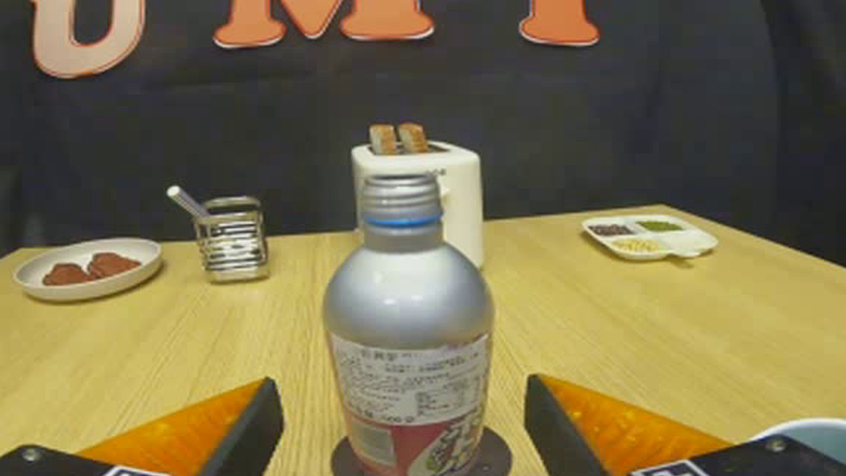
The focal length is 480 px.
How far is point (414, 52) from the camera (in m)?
0.748
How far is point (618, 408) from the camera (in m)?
0.109
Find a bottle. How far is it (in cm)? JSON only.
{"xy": [407, 319], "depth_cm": 16.3}
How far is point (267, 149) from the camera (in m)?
0.783
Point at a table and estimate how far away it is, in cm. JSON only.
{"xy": [52, 363], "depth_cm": 31.7}
